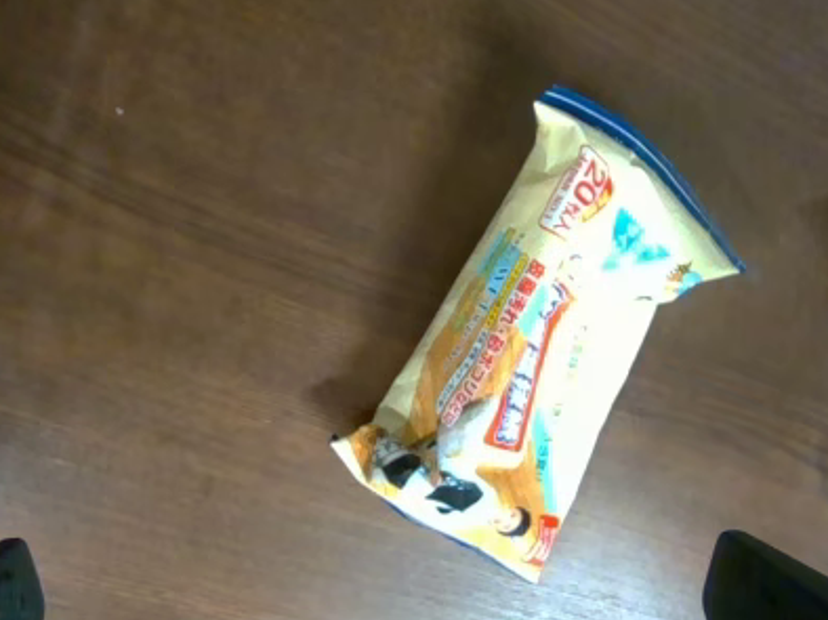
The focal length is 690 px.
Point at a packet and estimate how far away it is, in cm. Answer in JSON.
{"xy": [602, 240], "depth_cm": 30.8}
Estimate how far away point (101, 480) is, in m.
0.328
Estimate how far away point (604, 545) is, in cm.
38.0
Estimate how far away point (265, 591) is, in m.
0.351
